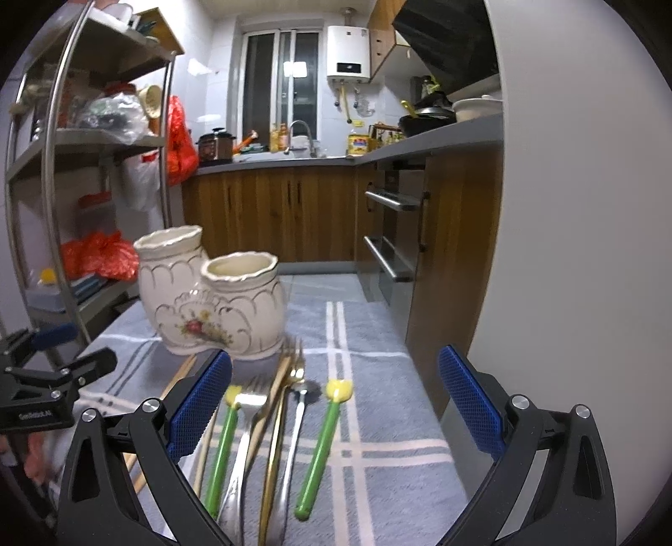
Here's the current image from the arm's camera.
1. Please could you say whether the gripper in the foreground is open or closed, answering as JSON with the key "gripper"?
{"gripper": "open"}
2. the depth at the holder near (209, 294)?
Close to 0.228m.
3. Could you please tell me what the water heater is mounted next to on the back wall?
The window
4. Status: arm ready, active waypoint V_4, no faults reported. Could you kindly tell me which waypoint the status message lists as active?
V_4
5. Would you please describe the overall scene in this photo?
The photo shows a kitchen with wooden cabinets, a grey countertop and a metal shelving rack on the left. In front, a cloth-covered surface holds a cream ceramic container with floral decoration, along with several utensils and chopsticks. Dark gripper jaws with blue pads are visible in the foreground.
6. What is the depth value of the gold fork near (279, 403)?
That's 0.199m.
